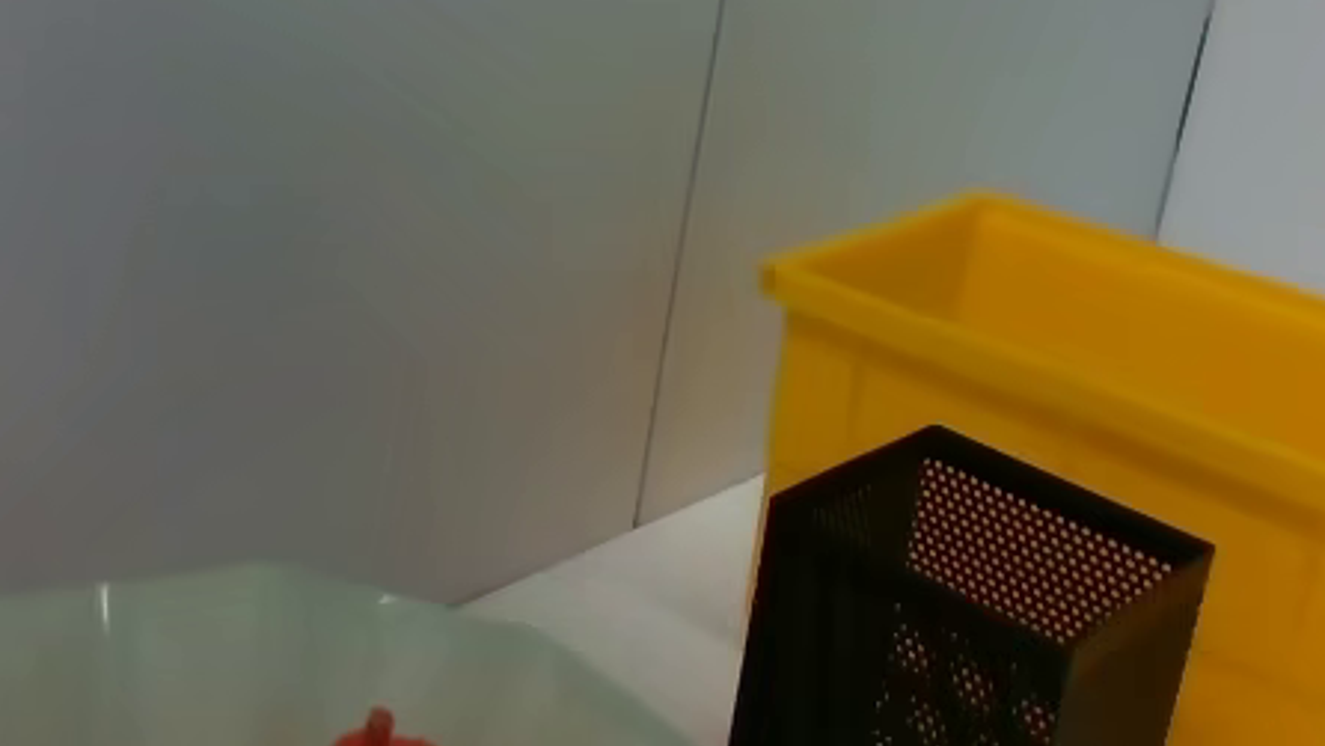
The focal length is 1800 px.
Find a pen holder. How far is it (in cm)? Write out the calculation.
Location: (969, 634)
Edge pixels: (749, 615), (1177, 688)
Span in the image = √((1177 - 749)² + (688 - 615)²) = 434 px
Real span ≈ 9.3 cm
Depth = focal length · real span / span in the image = 1800 · 9.3 / 434 = 38.6 cm
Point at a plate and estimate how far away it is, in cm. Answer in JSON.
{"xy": [31, 693], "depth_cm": 39.7}
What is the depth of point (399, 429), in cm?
49.8
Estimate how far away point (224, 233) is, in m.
0.429
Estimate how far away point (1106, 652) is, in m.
0.359
